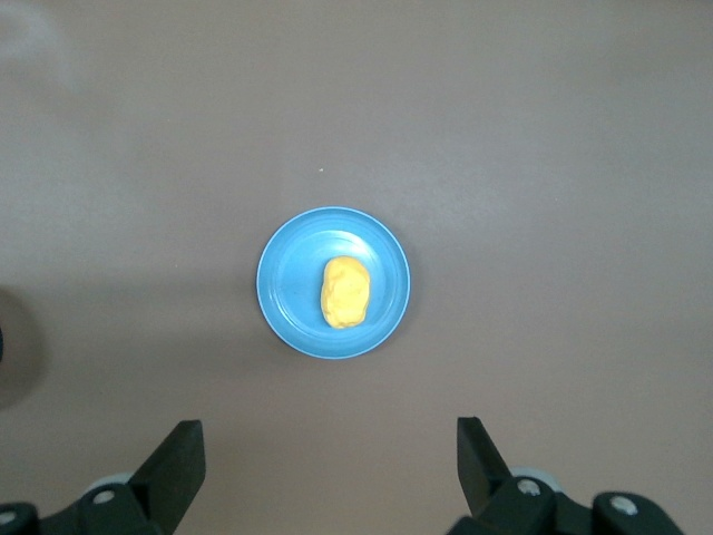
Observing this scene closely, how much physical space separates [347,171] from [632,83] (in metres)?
0.390

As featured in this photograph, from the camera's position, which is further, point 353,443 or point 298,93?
point 353,443

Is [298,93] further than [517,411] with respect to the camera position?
No

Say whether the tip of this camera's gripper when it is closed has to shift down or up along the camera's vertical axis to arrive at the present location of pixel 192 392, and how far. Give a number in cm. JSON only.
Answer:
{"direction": "down", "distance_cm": 11.1}

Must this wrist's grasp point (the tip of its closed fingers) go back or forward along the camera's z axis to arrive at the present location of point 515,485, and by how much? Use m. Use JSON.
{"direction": "back", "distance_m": 0.058}

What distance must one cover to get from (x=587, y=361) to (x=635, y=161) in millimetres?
277

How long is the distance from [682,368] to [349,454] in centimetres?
47.7

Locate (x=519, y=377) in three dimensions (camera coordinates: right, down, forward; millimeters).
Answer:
(221, 149, 592)

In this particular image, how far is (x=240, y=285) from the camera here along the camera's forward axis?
58.1cm

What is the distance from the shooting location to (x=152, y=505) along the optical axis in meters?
0.113

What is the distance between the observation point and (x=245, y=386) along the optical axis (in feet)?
1.946

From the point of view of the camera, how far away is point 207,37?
552 millimetres

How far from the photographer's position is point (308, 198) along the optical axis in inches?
22.49

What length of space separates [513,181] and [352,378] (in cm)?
34.2

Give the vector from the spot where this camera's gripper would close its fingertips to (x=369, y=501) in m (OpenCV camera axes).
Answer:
(0.025, 0.269, 0.444)

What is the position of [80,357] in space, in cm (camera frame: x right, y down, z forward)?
(-38.4, 12.1, 58.9)

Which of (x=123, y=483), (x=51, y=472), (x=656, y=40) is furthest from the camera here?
(x=51, y=472)

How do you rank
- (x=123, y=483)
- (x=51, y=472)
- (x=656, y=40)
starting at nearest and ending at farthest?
1. (x=123, y=483)
2. (x=656, y=40)
3. (x=51, y=472)

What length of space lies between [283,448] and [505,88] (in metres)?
0.571

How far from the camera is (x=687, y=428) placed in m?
0.598

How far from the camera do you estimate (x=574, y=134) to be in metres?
0.563

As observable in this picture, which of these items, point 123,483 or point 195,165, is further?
point 195,165

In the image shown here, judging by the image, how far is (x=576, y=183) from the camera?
56.9 cm

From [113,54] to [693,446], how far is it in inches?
37.44

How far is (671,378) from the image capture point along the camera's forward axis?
0.592m

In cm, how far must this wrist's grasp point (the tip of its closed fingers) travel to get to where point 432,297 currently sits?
43.4

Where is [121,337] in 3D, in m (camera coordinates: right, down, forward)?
(-0.325, 0.093, 0.587)
